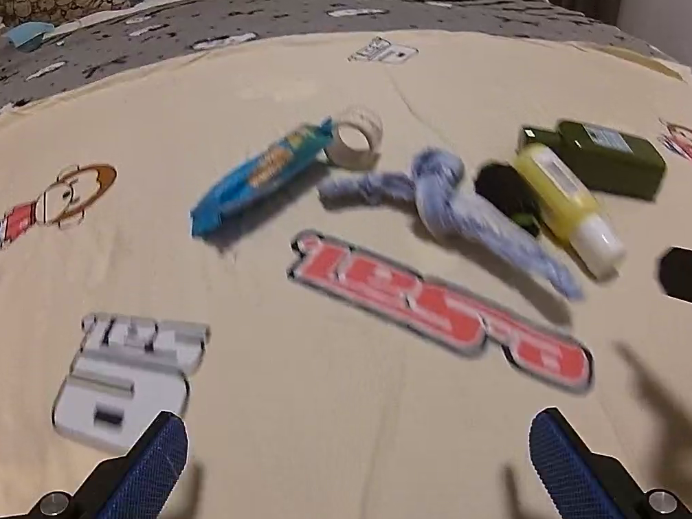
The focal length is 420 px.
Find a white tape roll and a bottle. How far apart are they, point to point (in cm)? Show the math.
White tape roll: at (358, 130), depth ≈ 23.9 cm
Bottle: at (572, 211), depth ≈ 19.7 cm
Difference in the image plane ≈ 12.3 cm
Depth difference = 23.9 - 19.7 = 4.2 cm
Distance = √(difference in the image plane² + depth difference²) = √(12.3² + 4.2²) = 13.0 cm
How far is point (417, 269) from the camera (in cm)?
19.2
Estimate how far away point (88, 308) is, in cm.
17.9
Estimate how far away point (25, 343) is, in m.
0.163
